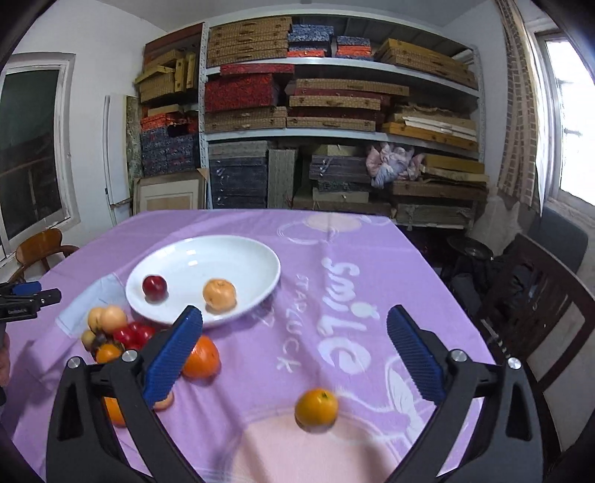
Input: Next, the distance between the spot at (250,388) and the spot at (337,61).
A. 1.539 m B. 2.686 m C. 0.882 m
Output: A. 1.539 m
Input: Range to the spot at (337,61)?
A. 1.611 m B. 3.967 m C. 1.026 m D. 2.528 m
Output: C. 1.026 m
Input: The spot at (200,169) or the spot at (410,327): which one is farther away from the camera?
A. the spot at (410,327) B. the spot at (200,169)
Output: B. the spot at (200,169)
Input: Which object, the spot at (256,171) or the spot at (250,388), has more distance to the camera?
A. the spot at (250,388) B. the spot at (256,171)
Output: B. the spot at (256,171)
Input: Would you say the spot at (121,276) is behind the spot at (227,141), depth-wise, from the camera's view?
A. Yes B. No
Output: B. No
Input: The spot at (256,171) and the spot at (227,141): distance?
A. 0.296 m B. 0.519 m C. 0.909 m
Output: A. 0.296 m
